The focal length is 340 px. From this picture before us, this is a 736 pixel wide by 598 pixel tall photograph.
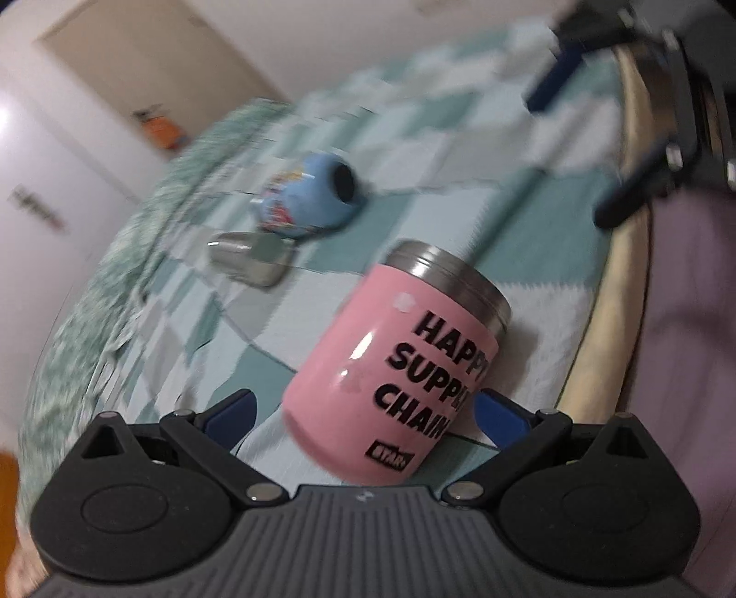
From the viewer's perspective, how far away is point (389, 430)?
0.136 m

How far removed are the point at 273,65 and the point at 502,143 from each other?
89.31 inches

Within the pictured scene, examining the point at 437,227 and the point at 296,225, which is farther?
the point at 296,225

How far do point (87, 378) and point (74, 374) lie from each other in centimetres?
8.8

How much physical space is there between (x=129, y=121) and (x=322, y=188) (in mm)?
1990

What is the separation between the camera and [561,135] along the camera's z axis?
0.716 ft

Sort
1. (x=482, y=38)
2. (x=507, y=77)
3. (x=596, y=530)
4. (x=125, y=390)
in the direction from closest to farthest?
(x=596, y=530) < (x=507, y=77) < (x=482, y=38) < (x=125, y=390)

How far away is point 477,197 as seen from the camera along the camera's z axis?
0.249 meters

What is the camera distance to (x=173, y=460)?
8.2 centimetres

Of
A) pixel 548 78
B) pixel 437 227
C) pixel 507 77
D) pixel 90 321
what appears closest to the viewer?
pixel 548 78

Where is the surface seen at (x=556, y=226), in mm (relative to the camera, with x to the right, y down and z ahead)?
(121, -51, 191)

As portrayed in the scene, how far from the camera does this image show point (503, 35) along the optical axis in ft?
1.241

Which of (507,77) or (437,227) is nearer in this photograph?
(437,227)

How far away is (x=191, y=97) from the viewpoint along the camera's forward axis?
1642 millimetres

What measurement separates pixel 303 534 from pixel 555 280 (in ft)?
0.597

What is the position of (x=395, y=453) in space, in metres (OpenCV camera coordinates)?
(0.012, 0.062, 0.137)

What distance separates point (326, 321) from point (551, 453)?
0.732ft

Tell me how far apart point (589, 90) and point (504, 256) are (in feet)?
0.693

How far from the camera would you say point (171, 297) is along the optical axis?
0.609 m

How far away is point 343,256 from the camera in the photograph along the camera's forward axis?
1.054 feet

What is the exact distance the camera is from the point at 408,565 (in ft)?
0.136

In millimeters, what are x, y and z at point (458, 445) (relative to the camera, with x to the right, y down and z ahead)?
(47, 71, 162)

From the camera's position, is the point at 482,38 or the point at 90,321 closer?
the point at 482,38
